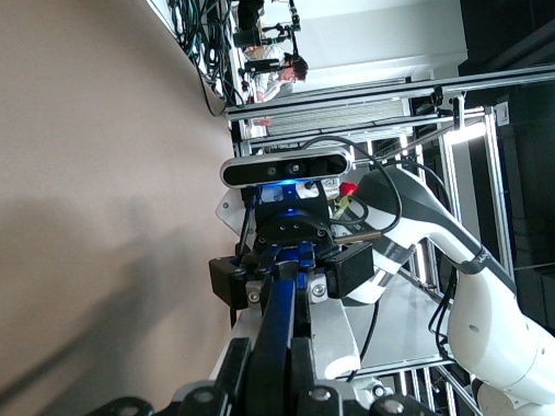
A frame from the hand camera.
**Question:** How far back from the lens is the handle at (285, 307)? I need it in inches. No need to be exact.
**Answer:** Roughly 7 inches.

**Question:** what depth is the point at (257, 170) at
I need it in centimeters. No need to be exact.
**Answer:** Roughly 36 centimeters.

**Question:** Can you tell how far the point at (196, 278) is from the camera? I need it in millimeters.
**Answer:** Roughly 706 millimeters.

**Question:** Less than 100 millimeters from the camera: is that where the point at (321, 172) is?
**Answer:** Nope.

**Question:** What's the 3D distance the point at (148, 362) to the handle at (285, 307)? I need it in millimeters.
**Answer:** Roughly 331 millimeters.

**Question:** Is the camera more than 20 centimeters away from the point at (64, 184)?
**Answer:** Yep.

